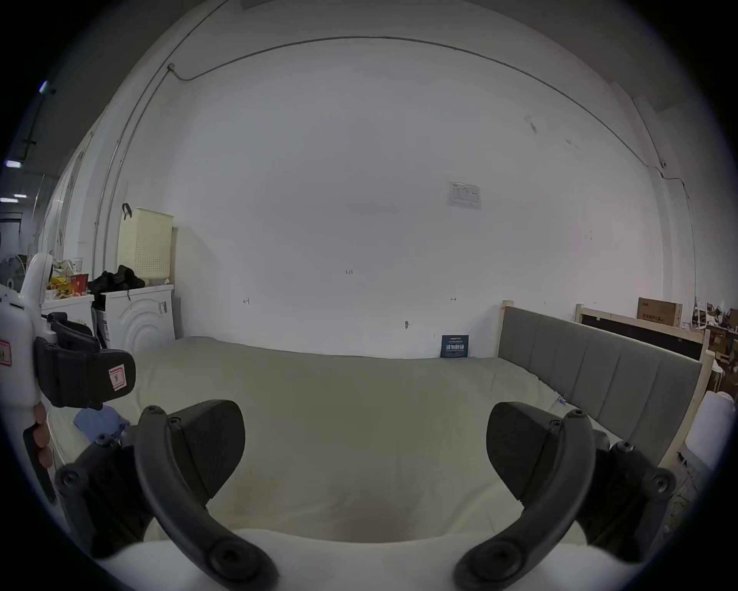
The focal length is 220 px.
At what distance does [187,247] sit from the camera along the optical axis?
1199 millimetres

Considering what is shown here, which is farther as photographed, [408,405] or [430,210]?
[430,210]

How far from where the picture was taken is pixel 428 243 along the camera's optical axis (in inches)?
47.29

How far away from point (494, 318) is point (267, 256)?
144.4cm

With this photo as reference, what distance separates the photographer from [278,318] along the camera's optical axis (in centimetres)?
123.4

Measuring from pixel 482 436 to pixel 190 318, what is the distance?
1808 millimetres

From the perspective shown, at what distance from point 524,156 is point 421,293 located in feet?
4.430

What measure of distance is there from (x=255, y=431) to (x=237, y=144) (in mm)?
1725

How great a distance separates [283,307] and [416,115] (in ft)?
5.019

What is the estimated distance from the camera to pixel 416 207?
118.5cm

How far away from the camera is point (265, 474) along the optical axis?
13.53 inches

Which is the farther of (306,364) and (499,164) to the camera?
(499,164)

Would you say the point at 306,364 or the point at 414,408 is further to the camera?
the point at 306,364

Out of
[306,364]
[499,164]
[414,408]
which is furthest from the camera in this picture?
[499,164]

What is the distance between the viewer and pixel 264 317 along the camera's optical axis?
1.234m

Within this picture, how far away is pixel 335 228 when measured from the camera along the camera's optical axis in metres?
1.196

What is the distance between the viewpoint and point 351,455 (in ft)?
1.475

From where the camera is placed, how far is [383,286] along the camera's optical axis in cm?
121.9

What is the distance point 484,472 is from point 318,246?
1.236m

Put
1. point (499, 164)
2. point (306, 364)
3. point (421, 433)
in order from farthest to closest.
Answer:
point (499, 164), point (306, 364), point (421, 433)

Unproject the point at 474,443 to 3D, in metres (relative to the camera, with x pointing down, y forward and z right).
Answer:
(0.407, 0.470, 0.291)

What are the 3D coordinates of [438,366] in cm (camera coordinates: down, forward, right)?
(36.1, 105.5, 35.6)

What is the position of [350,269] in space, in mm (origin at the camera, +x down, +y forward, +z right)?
(-148, 1213, -103)
